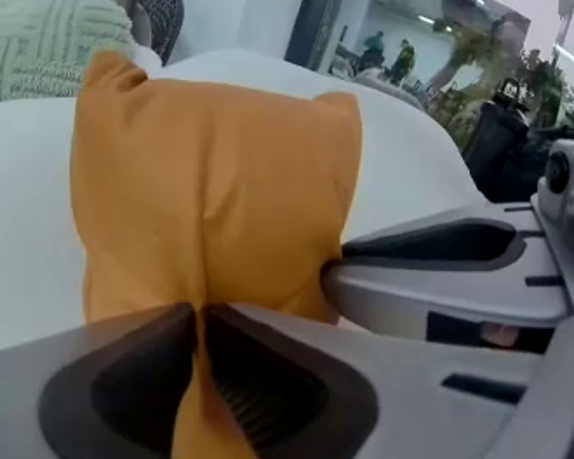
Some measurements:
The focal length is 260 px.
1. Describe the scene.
A gripper is holding a soft cushion in front of a white, sofa-like surface. Another grey gripper-like part is at the right, and a knitted item is in the upper left corner. People and leafy plants are visible in the background.
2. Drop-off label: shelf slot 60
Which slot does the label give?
The label gives shelf slot 60.
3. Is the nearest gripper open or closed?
Closed, pinching fabric
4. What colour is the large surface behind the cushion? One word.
White
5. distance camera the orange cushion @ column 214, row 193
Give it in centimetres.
11.1 cm
